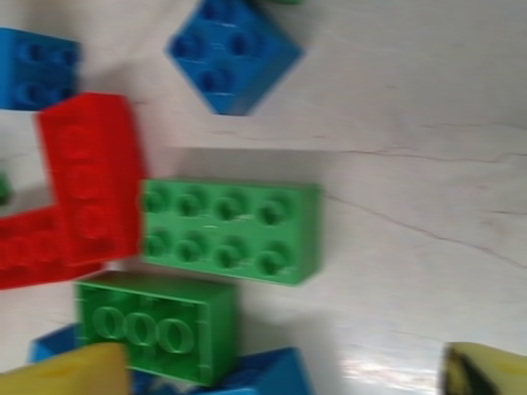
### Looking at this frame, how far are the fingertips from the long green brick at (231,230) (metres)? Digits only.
0.076

